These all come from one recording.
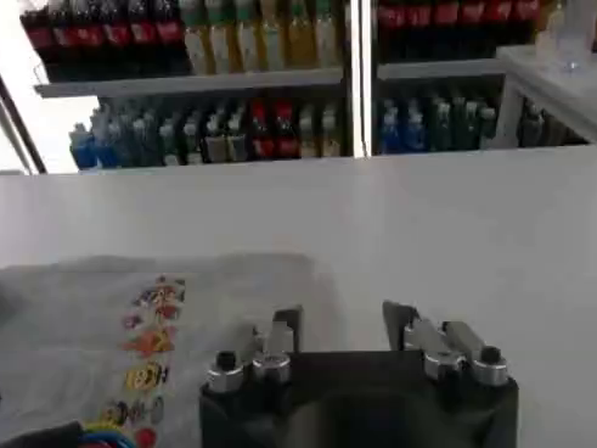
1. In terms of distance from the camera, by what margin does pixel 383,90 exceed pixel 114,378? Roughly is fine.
~1.1 m
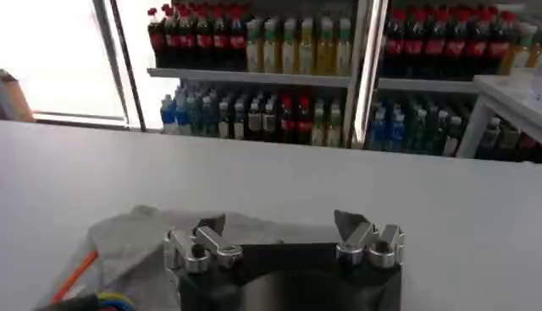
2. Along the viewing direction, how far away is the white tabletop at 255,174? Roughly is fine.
~0.4 m
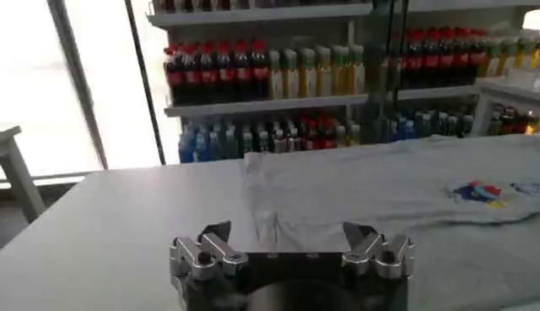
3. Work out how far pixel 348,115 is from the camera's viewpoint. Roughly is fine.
~1.4 m
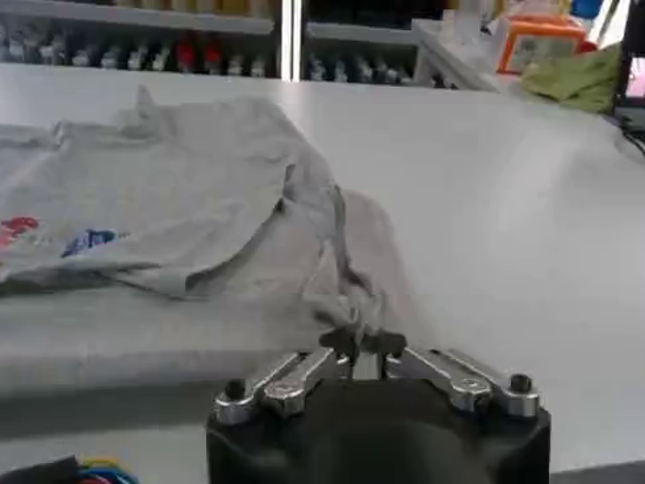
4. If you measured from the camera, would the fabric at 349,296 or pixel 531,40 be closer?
The fabric at 349,296
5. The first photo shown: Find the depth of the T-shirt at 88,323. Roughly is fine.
~0.3 m
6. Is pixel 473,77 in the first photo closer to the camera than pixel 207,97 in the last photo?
No
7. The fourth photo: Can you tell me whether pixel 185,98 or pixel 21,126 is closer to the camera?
Pixel 21,126
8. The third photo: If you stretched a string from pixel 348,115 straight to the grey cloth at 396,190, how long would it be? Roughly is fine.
~1.1 m
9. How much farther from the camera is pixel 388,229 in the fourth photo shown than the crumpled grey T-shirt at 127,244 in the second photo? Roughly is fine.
0.1 m
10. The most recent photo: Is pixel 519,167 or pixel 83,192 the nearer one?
Pixel 83,192
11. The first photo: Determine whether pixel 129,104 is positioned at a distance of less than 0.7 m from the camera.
No
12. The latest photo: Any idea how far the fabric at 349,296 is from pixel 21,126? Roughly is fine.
~0.4 m
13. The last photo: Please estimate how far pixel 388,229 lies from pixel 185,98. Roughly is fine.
~0.3 m
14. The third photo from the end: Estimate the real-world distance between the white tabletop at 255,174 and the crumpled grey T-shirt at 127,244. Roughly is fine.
~0.2 m
